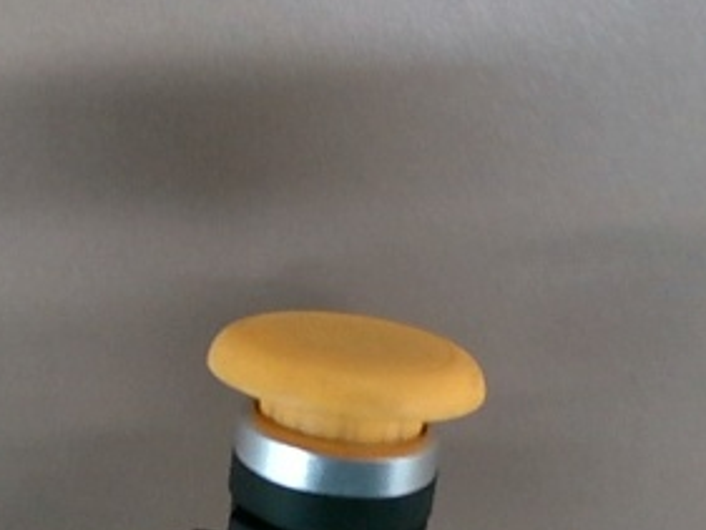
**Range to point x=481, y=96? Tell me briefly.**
It's 19.8 centimetres away.

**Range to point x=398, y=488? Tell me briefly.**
It's 14.2 centimetres away.

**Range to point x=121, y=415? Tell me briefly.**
It's 21.4 centimetres away.

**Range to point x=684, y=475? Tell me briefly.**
It's 21.4 centimetres away.

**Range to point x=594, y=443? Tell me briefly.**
It's 21.3 centimetres away.

